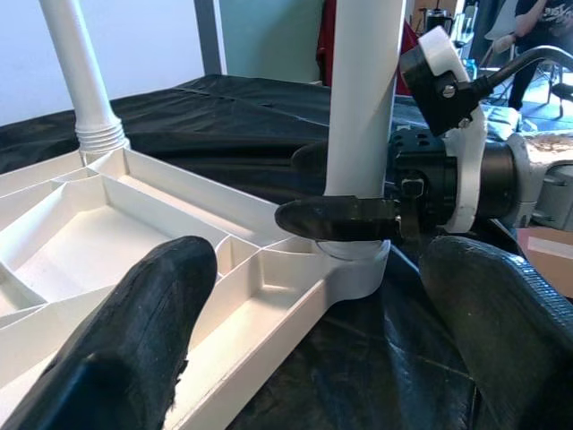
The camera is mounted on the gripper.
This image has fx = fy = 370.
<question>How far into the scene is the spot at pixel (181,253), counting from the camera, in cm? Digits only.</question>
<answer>8.4</answer>
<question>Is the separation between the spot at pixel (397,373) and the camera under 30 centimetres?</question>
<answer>yes</answer>
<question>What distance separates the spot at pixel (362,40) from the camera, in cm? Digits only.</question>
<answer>18.0</answer>
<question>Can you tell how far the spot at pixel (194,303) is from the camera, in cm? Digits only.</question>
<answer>8.6</answer>
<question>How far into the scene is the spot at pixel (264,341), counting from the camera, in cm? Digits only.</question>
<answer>18.4</answer>
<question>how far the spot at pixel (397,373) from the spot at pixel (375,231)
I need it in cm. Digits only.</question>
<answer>7.8</answer>
